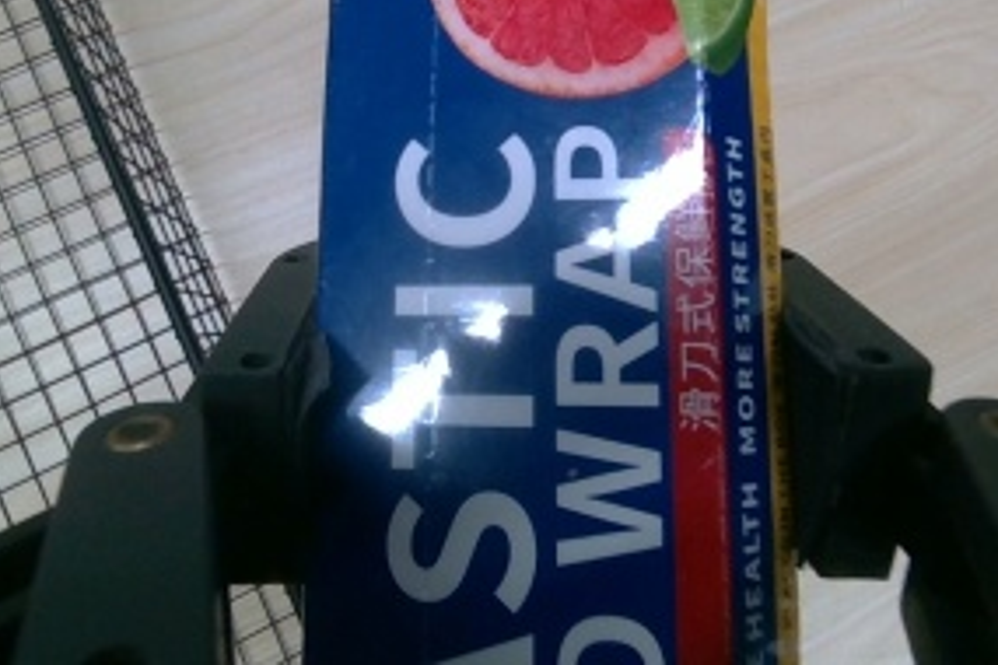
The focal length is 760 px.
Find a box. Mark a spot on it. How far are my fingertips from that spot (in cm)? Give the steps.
Where the fingertips would meet: pixel (527, 288), depth ≈ 11.2 cm
Box: pixel (555, 519), depth ≈ 6.6 cm
Ahead = object depth - fingertip depth = 6.6 - 11.2 = -4.6 cm
Right of the fingertips ≈ -0.2 cm
Down from the fingertips ≈ 1.8 cm
Total distance = √(ahead² + right² + down²) = √((-4.6)² + (-0.2)² + 1.8²) = 4.9 cm
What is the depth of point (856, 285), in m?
0.275
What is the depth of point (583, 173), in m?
0.070
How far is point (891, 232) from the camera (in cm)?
27.8
